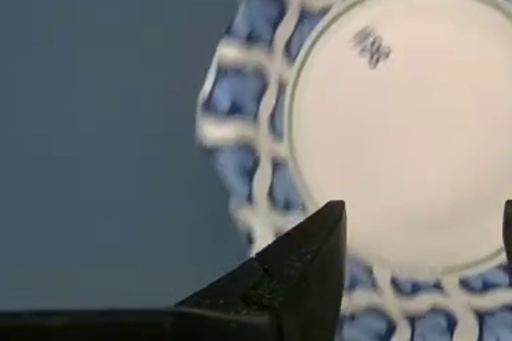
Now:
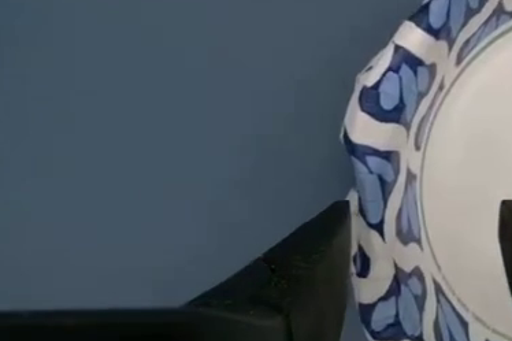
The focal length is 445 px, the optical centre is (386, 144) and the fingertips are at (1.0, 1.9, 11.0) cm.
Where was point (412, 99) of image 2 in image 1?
[249, 100]
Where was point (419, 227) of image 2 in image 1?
[300, 197]
